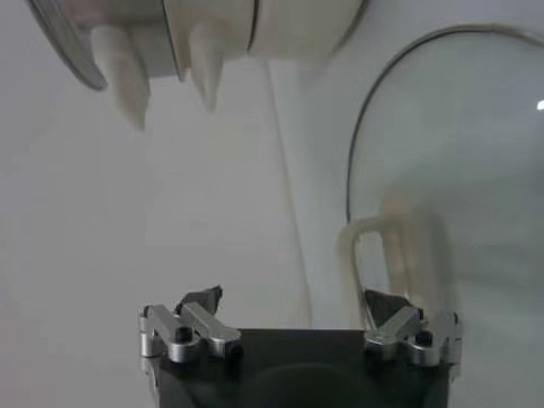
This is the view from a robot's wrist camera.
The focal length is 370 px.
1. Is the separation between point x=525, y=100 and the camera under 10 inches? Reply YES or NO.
YES
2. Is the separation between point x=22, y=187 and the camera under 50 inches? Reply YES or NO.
YES
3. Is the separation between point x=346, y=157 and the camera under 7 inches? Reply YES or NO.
NO
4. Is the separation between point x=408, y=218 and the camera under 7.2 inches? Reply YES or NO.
NO
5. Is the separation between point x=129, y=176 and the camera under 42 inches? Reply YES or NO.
YES
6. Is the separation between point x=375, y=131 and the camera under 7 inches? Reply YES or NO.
NO
